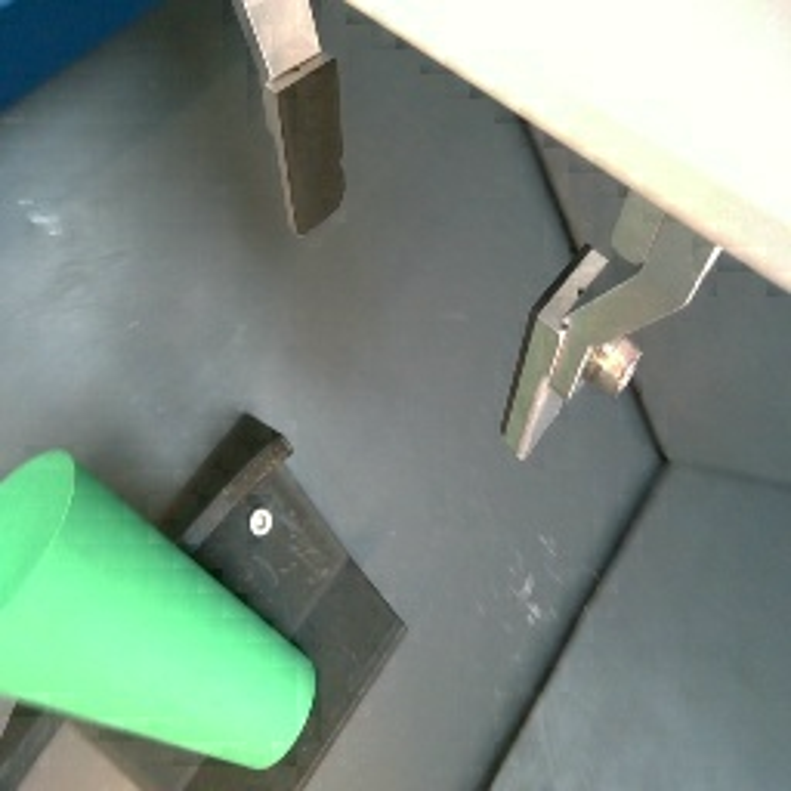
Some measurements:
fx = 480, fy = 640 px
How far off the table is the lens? About 238 millimeters.
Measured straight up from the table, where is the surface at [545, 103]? About 177 millimeters.
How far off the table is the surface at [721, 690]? About 65 millimeters.
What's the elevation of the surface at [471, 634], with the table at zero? About 0 millimeters.
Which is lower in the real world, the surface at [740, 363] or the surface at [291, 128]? The surface at [740, 363].
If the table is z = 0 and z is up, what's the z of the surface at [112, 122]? About 0 millimeters.
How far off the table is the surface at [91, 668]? About 102 millimeters.
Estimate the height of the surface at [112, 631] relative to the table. About 103 millimeters.
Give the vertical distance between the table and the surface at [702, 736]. About 66 millimeters.
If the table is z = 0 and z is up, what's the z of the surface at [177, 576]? About 87 millimeters.
